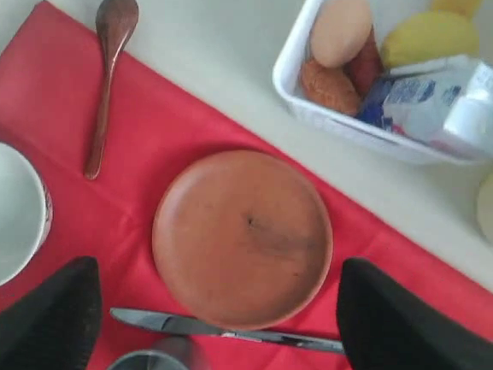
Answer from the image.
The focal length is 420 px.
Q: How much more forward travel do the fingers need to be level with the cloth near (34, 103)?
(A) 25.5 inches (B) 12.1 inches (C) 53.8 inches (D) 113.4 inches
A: B
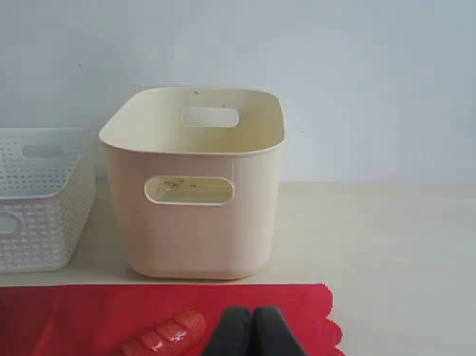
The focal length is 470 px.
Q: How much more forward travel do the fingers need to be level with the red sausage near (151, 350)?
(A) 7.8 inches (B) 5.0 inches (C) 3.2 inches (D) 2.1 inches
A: A
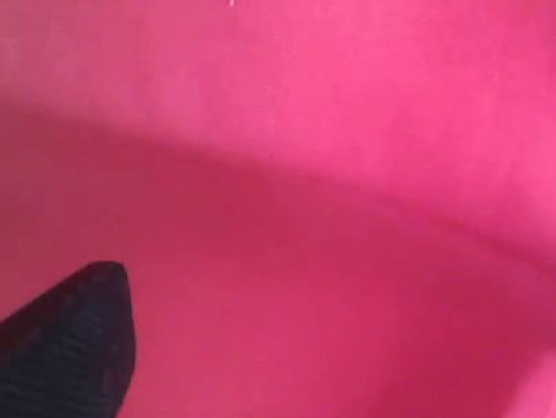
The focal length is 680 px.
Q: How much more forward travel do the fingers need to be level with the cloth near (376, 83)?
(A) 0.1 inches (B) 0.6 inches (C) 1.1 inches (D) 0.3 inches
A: C
